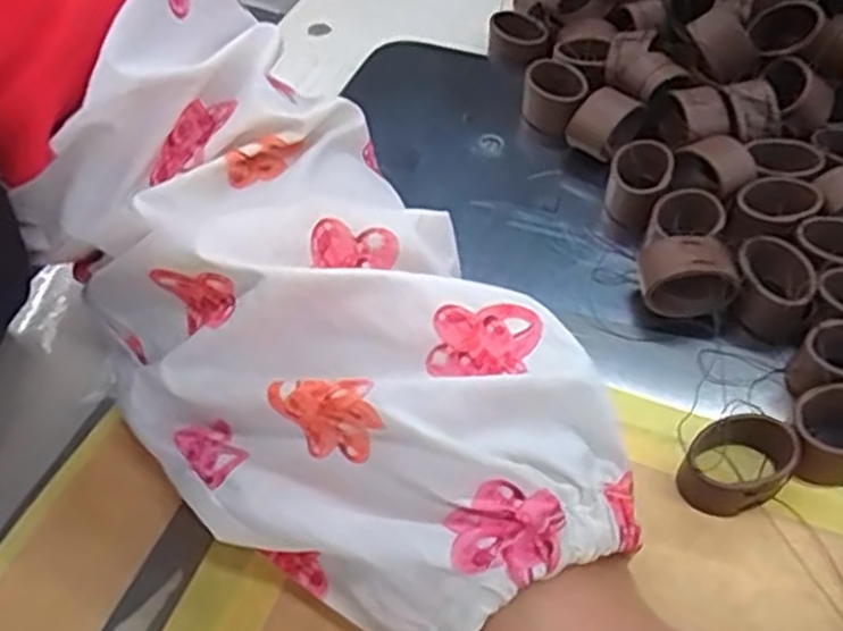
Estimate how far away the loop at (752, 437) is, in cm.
23.8
